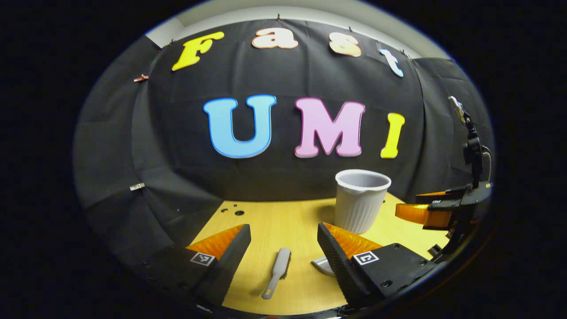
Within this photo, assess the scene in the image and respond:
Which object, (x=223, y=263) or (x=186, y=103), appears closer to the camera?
(x=223, y=263)

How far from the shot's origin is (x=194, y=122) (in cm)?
63.0

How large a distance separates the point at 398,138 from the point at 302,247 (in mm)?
947

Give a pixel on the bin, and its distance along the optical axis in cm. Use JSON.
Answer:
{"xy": [360, 200], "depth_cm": 42.2}

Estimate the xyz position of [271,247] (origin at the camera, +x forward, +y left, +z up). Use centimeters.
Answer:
(44.2, 4.1, -36.3)

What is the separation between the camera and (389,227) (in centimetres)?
45.4

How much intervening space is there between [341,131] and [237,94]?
600 millimetres

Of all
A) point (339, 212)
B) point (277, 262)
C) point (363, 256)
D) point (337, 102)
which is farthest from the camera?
point (337, 102)

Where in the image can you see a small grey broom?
[277, 272]

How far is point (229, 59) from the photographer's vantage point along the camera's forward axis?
1.819 feet

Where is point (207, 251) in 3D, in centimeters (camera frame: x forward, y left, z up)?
(8.3, 6.2, -8.5)

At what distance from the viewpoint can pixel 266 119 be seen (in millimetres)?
674

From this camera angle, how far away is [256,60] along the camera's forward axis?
576 millimetres

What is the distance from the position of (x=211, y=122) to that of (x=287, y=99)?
41.3 cm

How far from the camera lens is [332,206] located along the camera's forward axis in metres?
0.759

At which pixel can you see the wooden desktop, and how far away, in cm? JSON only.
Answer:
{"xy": [261, 222], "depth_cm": 62.5}

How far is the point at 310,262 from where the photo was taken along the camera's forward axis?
35.3 centimetres

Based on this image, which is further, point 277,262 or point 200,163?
point 200,163

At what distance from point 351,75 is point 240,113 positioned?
70.3cm

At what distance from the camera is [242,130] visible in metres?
0.680
